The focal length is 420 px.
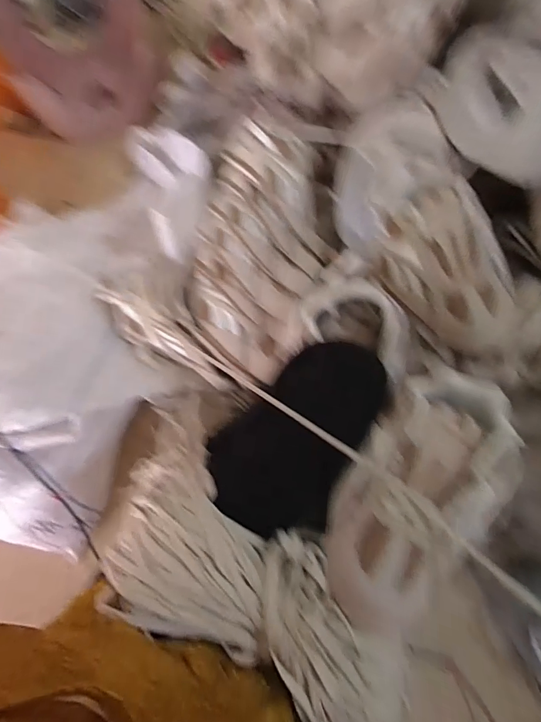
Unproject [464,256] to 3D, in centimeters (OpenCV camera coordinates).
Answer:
(25.3, -13.6, 54.9)

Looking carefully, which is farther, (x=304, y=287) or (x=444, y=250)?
(x=304, y=287)

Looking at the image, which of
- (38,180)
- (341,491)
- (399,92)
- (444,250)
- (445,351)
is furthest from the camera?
(38,180)

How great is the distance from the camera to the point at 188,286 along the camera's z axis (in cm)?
67.9

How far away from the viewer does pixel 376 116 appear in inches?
28.48

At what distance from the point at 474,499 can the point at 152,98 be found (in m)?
0.90

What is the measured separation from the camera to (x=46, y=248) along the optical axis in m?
0.68

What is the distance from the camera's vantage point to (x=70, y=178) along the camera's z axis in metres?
0.92

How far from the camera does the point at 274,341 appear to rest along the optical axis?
63.9 cm

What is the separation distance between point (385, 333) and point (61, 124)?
82.0 cm

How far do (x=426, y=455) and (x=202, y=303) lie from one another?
0.41m

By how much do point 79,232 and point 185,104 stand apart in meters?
0.37

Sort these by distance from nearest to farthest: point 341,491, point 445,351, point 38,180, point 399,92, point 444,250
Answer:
point 341,491, point 444,250, point 445,351, point 399,92, point 38,180

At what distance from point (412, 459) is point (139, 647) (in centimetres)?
27.8

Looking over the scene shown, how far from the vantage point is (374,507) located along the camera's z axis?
1.326 ft

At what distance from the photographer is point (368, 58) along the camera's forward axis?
2.094ft

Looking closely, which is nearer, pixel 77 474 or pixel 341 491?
pixel 341 491

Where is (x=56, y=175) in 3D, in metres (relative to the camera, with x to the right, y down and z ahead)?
(-0.459, -0.398, 0.902)

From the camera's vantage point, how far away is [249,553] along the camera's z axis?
15.44 inches

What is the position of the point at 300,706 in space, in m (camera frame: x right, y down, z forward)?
(0.025, 0.287, 0.349)

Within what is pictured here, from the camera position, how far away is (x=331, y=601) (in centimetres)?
37.9

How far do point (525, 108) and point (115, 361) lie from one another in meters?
0.70

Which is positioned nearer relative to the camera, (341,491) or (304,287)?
(341,491)
